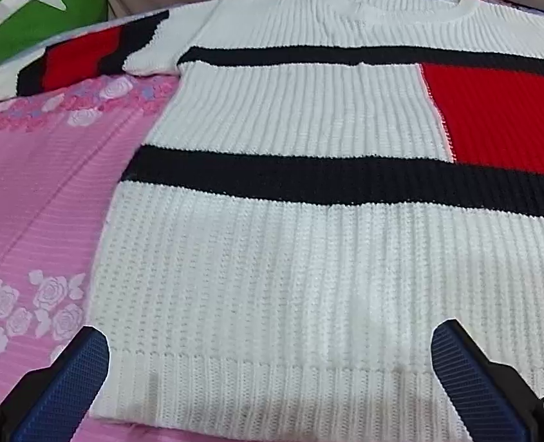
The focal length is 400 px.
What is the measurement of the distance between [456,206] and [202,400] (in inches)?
6.71

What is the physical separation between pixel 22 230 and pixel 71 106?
0.592 feet

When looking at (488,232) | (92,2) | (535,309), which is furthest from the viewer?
(92,2)

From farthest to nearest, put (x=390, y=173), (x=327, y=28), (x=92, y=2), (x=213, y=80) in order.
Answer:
(x=92, y=2)
(x=327, y=28)
(x=213, y=80)
(x=390, y=173)

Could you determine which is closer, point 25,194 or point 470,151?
point 470,151

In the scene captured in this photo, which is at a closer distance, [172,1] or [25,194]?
[25,194]

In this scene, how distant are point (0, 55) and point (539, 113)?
2.653 ft

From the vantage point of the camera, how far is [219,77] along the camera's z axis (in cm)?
34.8

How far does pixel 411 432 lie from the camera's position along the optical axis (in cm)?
13.6

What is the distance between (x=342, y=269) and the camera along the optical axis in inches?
7.66

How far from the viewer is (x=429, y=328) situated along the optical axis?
16.7cm

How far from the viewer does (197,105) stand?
1.054 ft

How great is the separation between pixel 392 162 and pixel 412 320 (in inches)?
4.40

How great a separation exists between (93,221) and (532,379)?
271 millimetres

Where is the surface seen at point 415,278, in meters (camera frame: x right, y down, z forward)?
(0.070, 0.028, 0.185)

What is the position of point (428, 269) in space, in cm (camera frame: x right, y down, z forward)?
(7.8, 2.5, 18.7)

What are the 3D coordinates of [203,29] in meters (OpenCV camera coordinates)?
(-0.079, -0.221, 0.418)

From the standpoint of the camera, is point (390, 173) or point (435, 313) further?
point (390, 173)

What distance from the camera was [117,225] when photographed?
0.23 metres

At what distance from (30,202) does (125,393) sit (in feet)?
0.63

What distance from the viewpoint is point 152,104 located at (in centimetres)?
35.1

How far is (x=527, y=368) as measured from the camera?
0.470 feet

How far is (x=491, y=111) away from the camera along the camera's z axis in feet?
0.90
